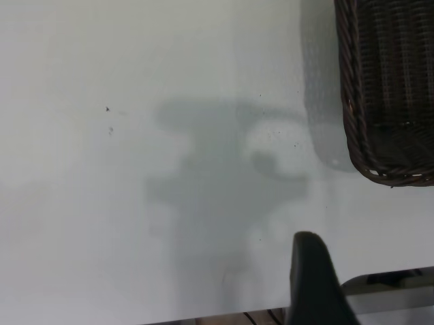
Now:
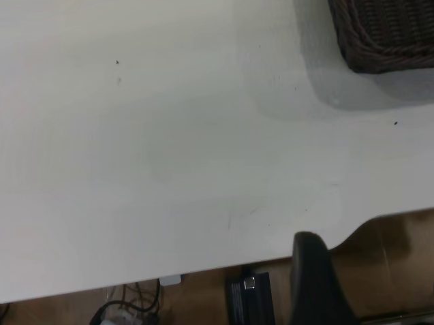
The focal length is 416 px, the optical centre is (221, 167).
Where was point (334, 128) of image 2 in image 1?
[330, 190]
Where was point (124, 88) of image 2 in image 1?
[116, 139]
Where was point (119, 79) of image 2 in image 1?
[111, 128]
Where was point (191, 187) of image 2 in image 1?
[187, 244]
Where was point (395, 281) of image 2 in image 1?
hidden
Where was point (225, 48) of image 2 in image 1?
[223, 96]
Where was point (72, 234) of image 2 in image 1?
[77, 284]
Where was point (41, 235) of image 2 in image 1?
[48, 283]
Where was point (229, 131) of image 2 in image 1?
[225, 189]
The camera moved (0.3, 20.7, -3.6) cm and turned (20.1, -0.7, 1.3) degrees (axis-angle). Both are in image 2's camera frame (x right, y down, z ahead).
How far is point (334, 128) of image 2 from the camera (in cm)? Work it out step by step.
Same point in image 1: (330, 190)
Lens distortion: small
Without the rotation = (330, 190) rotated by (-20.1, 0.7, -1.3) degrees = (347, 343)
Parallax in y = 343 - 128 = 215 px
Pixels from centre = 343 - 167 = 176 px
Depth = (focal length * move down - pixels from centre * move ahead) / parallax = (416 * 20.7 - 176 * (-3.6)) / 215 = (8611.2 - (-633.6)) / 215 = 9244.8 / 215 = 43.0 cm
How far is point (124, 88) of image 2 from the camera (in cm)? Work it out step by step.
Same point in image 1: (116, 139)
Lens distortion: small
Without the rotation = (116, 139) rotated by (-20.1, 0.7, -1.3) degrees = (118, 291)
Parallax in y = 291 - 88 = 203 px
Pixels from centre = 291 - 167 = 124 px
Depth = (focal length * move down - pixels from centre * move ahead) / parallax = (416 * 20.7 - 124 * (-3.6)) / 203 = (8611.2 - (-446.4)) / 203 = 9057.6 / 203 = 44.6 cm
